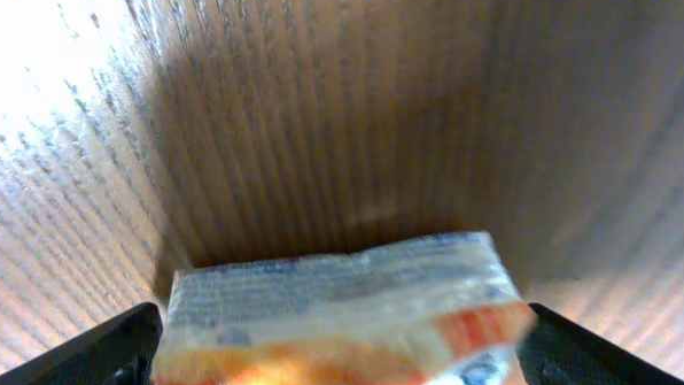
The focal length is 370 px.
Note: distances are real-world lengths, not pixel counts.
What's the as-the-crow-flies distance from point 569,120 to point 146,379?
10.9 centimeters
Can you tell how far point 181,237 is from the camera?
8.2 centimeters
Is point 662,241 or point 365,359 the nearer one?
point 365,359
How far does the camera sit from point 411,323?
7.0 centimeters
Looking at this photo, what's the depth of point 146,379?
8.7 centimeters
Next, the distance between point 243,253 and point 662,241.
11.1 centimeters
